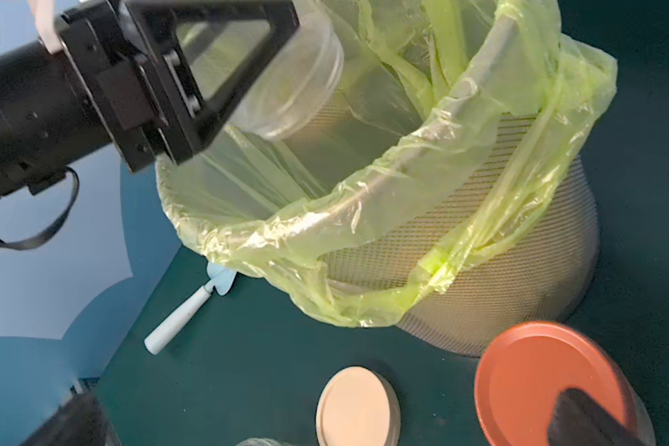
To center the gripper on the lid at (543,357), go left or right?
A) right B) left
Answer: A
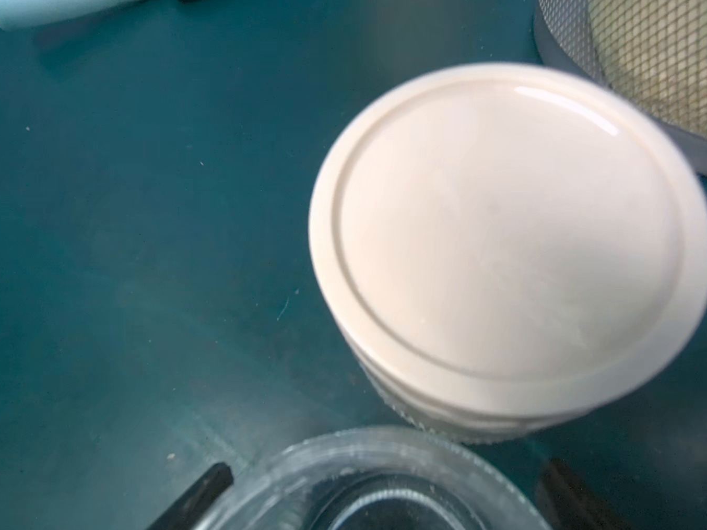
To center the gripper on the lid at (514,231), go left or right?
A) right B) left
Answer: A
